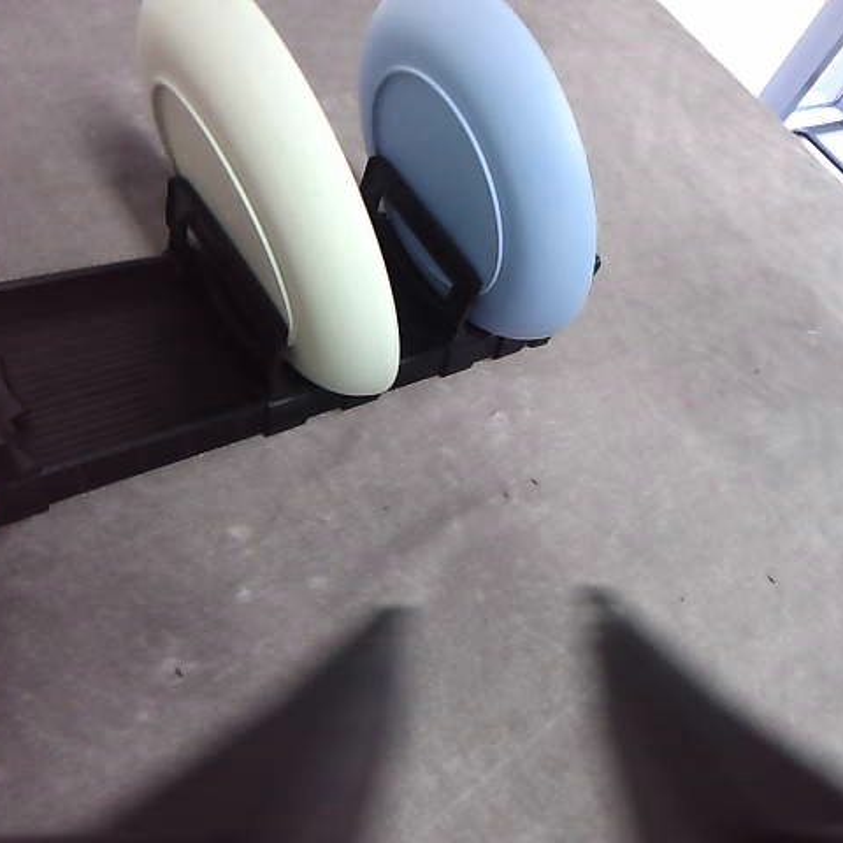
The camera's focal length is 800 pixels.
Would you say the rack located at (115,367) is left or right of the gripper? Left
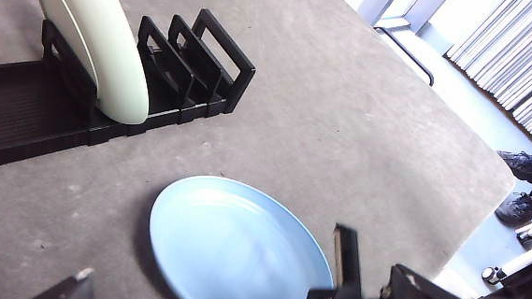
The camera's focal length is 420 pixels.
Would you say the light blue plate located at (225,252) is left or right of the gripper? Left
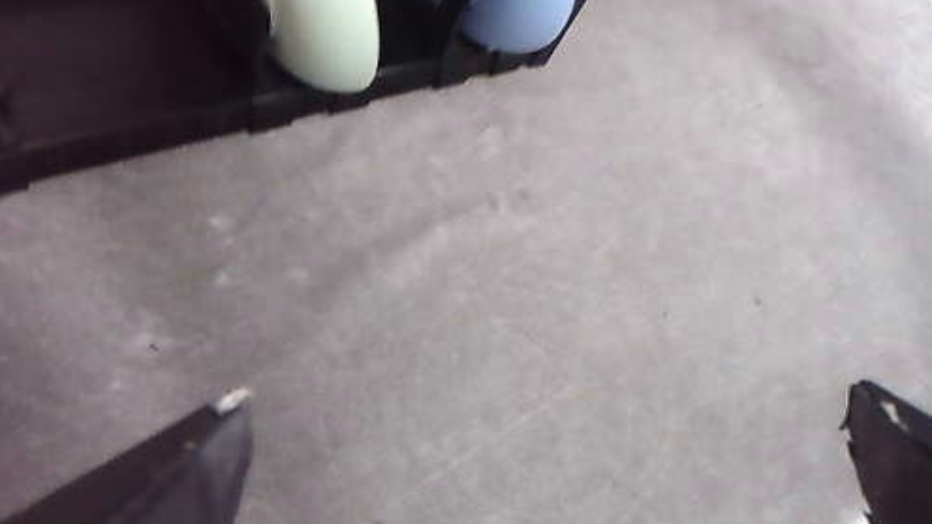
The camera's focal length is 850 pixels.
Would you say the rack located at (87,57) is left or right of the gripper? Left
